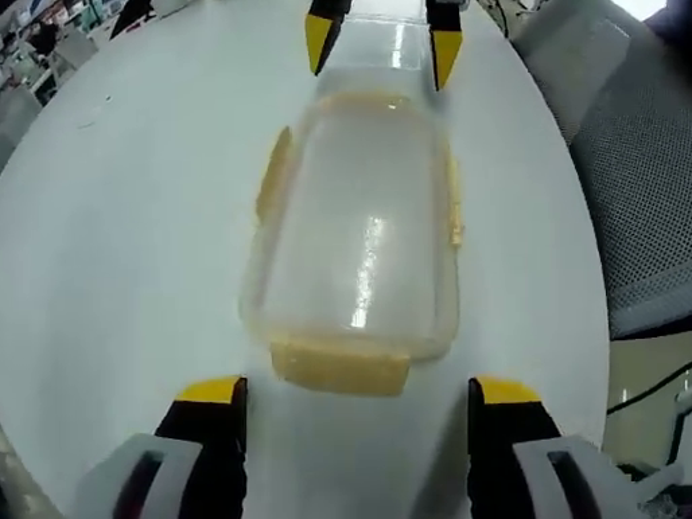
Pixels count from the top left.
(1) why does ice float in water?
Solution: Ice is less dense than liquid water.
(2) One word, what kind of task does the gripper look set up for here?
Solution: Handling
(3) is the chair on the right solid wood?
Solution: No, it's covered in gray mesh.
(4) The yellow latch near x=341, y=366 vs pixel x=540, y=461: how much deeper into the scene is the first? In cm, please.
Solution: 8.4
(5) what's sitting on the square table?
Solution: Table's rounded, holding a plastic container
